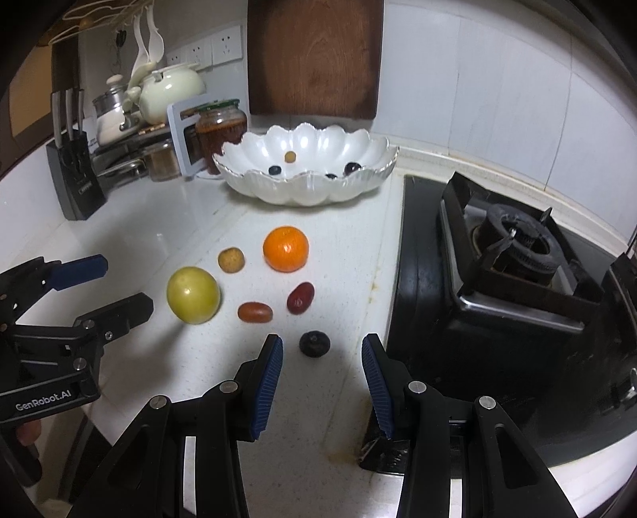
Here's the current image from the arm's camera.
Question: Along the viewing direction, how far away is the yellow-green fruit at <193, 295>? Tell me briefly.
Answer: That's 17.5 cm.

Question: I'd like to know the distance between point <274, 293> and the gas stove at <514, 263>. Tell me briefly.
Answer: Best guess: 24.9 cm.

Question: How much distance lies between the dark berry at <315, 344> and point <219, 408>, point to point? Tell me briefly.
Answer: Around 11.3 cm.

Question: I'd like to know the distance between point <498, 352> and the yellow-green fruit at <193, 295>. Tell me briefly.
Answer: They're about 26.0 cm apart.

Question: is point <186, 255> behind the dark berry at <315, 344> depth-wise
Answer: yes

Question: Would you say point <258, 385> is behind point <498, 352>, depth-wise, from the camera's view?
Answer: no

Question: Depth to point <219, 408>, please. Tell me briefly.
Answer: Depth: 6.4 cm.

